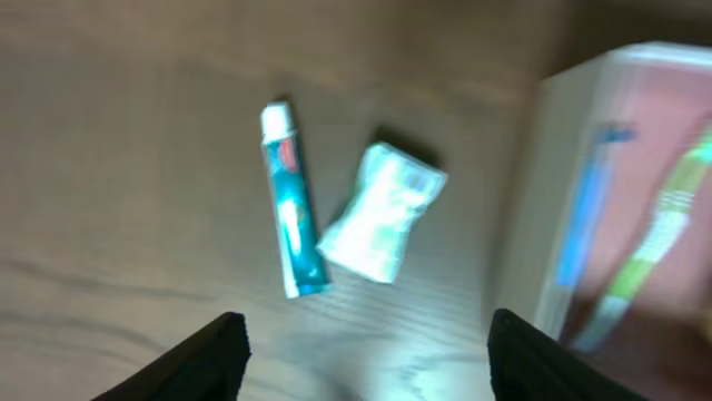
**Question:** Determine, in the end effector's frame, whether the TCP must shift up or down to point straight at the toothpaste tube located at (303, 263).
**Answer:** down

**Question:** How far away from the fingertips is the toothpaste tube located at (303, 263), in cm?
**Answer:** 18.5

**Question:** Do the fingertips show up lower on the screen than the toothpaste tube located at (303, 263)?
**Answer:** yes

